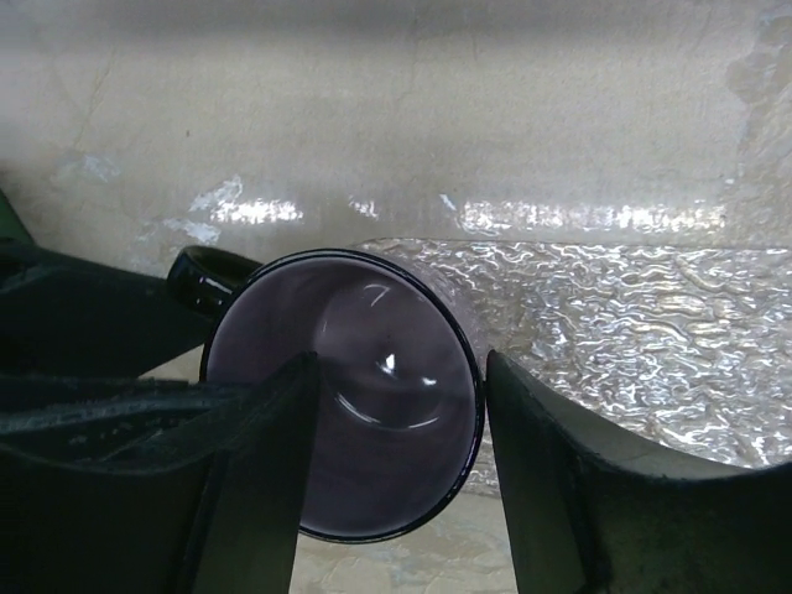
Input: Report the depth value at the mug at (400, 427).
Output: Roughly 16.9 cm.
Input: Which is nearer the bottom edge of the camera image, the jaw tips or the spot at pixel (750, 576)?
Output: The spot at pixel (750, 576).
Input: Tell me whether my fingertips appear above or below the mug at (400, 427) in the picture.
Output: Above.
